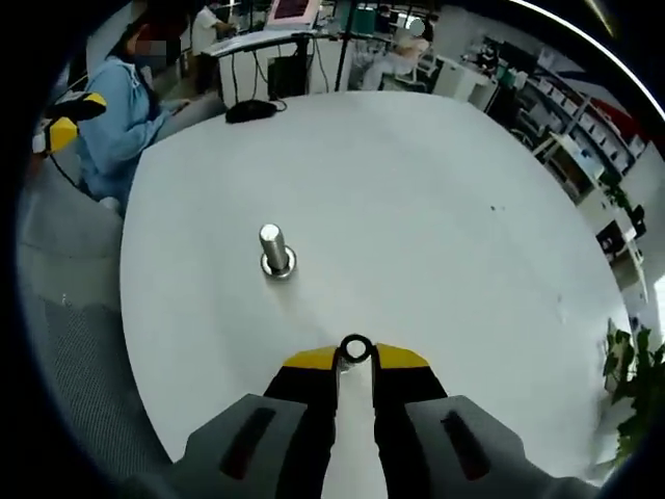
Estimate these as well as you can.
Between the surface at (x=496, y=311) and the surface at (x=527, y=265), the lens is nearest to the surface at (x=496, y=311).
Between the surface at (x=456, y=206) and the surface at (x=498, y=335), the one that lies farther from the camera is the surface at (x=456, y=206).
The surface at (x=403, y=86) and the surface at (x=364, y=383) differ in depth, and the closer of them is the surface at (x=364, y=383).
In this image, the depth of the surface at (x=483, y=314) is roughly 224 mm.
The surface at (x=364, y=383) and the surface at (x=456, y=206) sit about 282 mm from each other.
